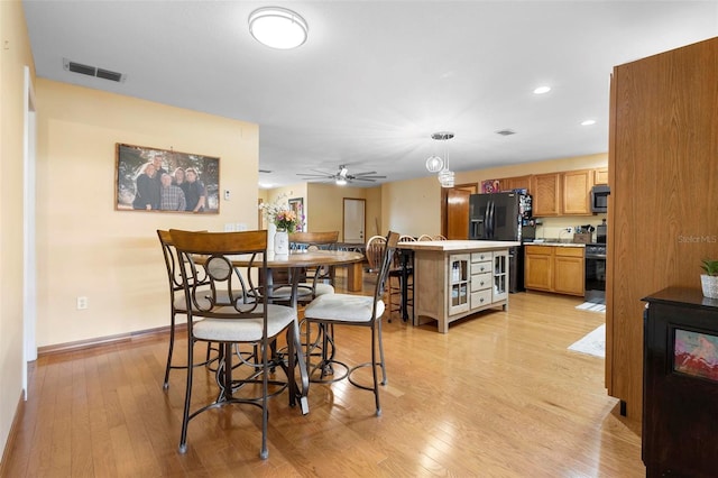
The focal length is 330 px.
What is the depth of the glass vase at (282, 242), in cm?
238.5
